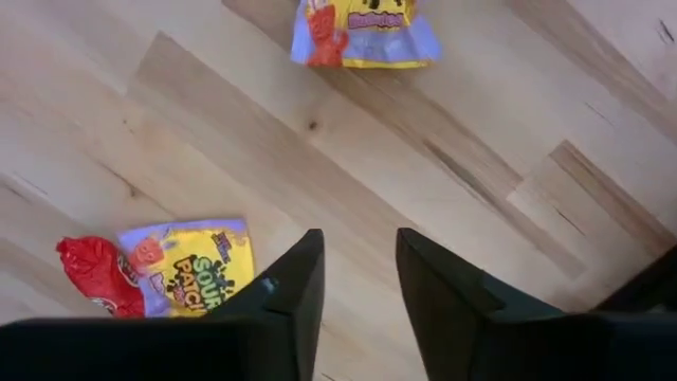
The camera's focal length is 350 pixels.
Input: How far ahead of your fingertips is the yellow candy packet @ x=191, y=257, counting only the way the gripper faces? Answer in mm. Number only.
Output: 91
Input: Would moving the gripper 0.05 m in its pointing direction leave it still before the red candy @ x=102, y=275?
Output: yes
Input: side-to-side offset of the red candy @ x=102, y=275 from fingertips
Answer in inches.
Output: 6.0 to the left
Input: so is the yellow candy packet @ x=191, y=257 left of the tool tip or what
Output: yes
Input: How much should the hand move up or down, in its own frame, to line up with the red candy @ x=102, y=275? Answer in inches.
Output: 2.6 down
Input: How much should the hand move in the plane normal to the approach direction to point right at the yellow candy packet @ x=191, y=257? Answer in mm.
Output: 102 to the left; 61 down
